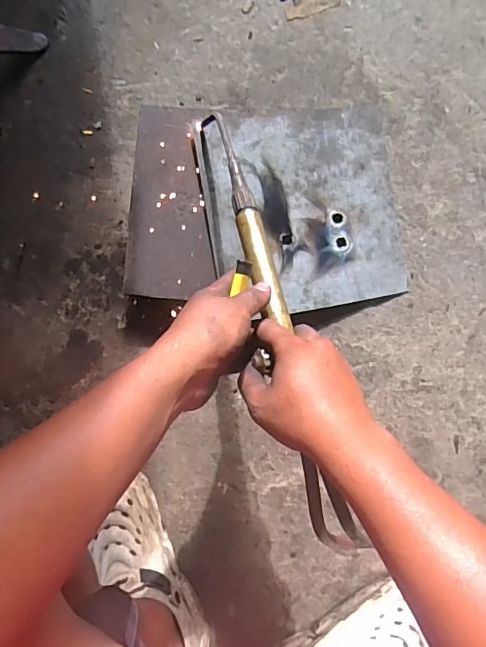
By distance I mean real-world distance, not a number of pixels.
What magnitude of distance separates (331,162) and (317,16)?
8.74 inches

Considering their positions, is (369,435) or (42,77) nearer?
(369,435)

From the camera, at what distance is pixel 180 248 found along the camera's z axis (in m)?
0.643

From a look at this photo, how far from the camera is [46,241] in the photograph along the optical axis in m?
0.701

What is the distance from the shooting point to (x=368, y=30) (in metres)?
0.693

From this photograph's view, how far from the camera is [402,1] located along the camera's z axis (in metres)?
0.693

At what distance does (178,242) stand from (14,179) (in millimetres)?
271

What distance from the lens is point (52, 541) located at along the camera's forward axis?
27.4cm

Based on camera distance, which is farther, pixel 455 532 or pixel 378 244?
pixel 378 244

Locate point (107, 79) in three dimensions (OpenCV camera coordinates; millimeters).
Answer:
(-199, -359, 708)

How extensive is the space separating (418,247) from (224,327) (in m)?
0.416

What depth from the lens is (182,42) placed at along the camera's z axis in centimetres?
70.4

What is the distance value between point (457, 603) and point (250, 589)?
17.15 inches

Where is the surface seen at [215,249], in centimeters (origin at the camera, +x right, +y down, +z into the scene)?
(-3.6, -9.8, 63.8)

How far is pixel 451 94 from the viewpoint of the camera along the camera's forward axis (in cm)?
68.9

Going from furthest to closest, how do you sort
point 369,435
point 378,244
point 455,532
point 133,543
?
point 378,244 → point 133,543 → point 369,435 → point 455,532

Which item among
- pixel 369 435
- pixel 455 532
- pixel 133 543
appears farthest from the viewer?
pixel 133 543

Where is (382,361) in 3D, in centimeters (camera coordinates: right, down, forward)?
(20.0, 5.4, 68.8)

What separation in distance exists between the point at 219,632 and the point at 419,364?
18.69 inches

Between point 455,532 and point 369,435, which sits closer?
point 455,532

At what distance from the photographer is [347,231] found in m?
0.677

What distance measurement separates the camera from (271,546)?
68.4cm

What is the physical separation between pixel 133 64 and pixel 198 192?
0.239 meters
